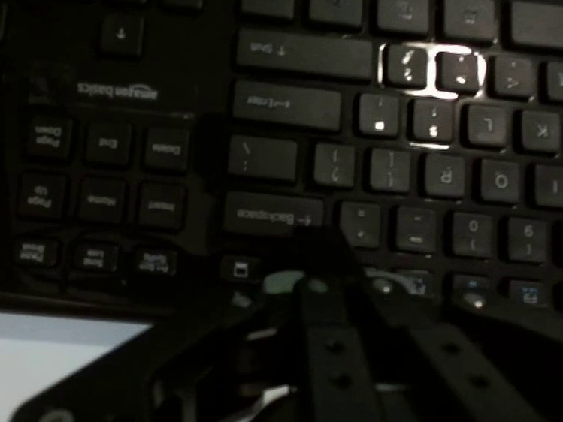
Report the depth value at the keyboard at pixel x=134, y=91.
About 0.178m.
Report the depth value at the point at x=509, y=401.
About 0.088m.
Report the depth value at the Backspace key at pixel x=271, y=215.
About 0.179m.
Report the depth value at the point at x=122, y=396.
About 0.089m.
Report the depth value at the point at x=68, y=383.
About 0.091m.
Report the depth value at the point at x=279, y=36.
About 0.188m.
